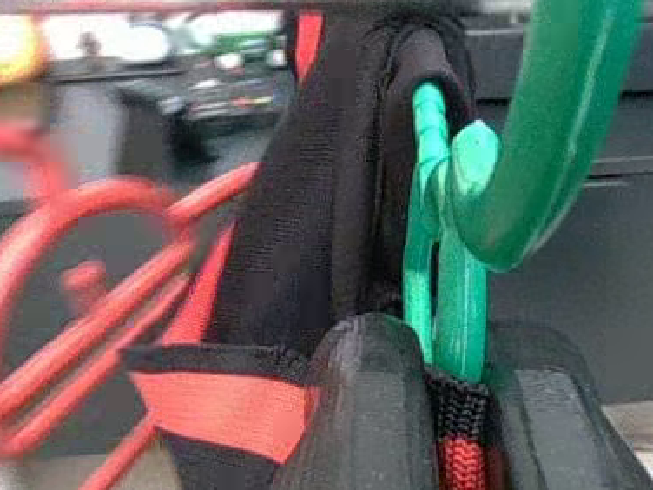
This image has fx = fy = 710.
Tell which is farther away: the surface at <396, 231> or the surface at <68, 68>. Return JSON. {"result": "surface at <68, 68>"}
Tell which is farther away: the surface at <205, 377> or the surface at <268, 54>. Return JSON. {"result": "surface at <268, 54>"}
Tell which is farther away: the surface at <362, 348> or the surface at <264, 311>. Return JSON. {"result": "surface at <264, 311>"}
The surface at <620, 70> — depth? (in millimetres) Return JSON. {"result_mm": 59}
